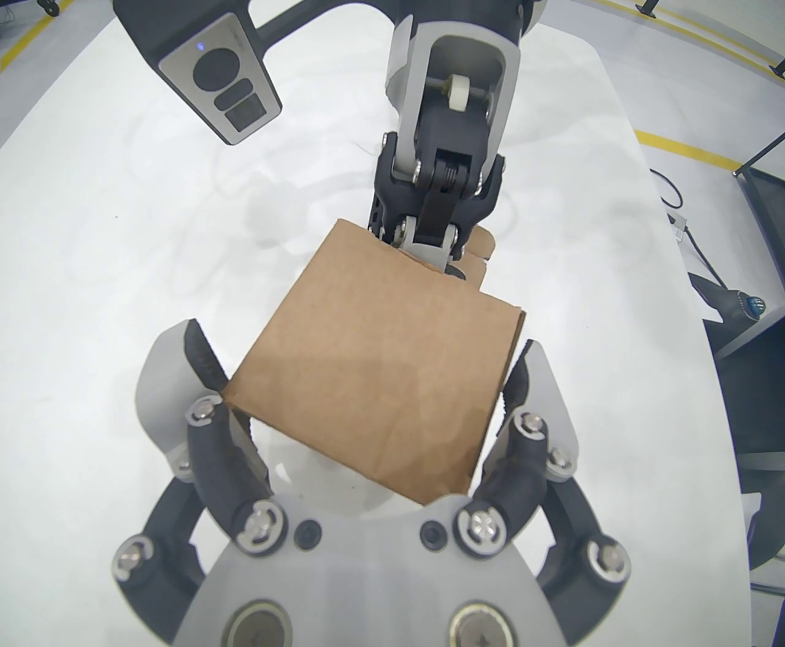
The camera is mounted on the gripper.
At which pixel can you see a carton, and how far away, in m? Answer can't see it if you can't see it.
(374, 423), 0.09 metres
